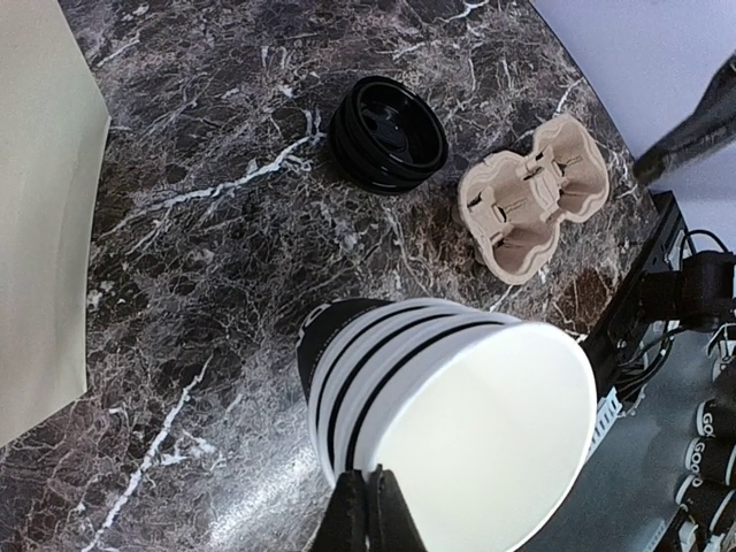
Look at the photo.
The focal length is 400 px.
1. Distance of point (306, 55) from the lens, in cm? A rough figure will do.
31 cm
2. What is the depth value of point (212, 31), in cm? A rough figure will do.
28 cm
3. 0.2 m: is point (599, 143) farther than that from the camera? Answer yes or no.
yes
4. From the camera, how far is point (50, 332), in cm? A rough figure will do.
18 cm
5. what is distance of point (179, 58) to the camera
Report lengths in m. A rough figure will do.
0.27 m
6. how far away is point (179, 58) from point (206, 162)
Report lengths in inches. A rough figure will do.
4 in
